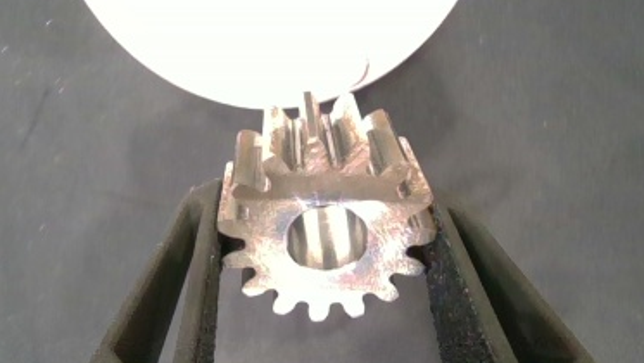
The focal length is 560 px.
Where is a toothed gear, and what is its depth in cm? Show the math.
Pixel: (325, 201)
Opposite edges: (220, 207), (429, 207)
Size in pixels = 429 - 220 = 209 px
Real size ≈ 3.9 cm
Depth = focal length * real size / size in pixels = 560 * 3.9 / 209 = 10.4 cm
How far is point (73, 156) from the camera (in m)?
0.20
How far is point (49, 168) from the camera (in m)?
0.20
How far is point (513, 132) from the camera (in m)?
0.22
